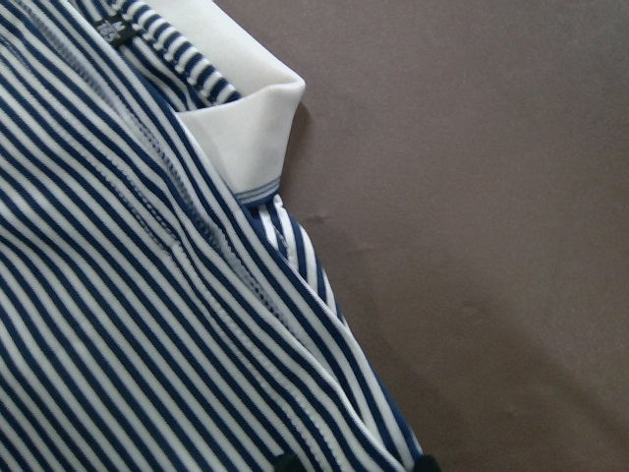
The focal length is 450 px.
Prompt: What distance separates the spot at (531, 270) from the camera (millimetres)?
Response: approximately 159 mm

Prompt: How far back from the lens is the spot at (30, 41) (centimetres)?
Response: approximately 18.0 cm

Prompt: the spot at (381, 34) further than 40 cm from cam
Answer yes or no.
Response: no

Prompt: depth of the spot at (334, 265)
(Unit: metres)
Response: approximately 0.166 m

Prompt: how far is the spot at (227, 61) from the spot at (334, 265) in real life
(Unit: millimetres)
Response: approximately 86 mm

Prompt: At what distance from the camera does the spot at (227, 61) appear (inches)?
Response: approximately 6.7 in

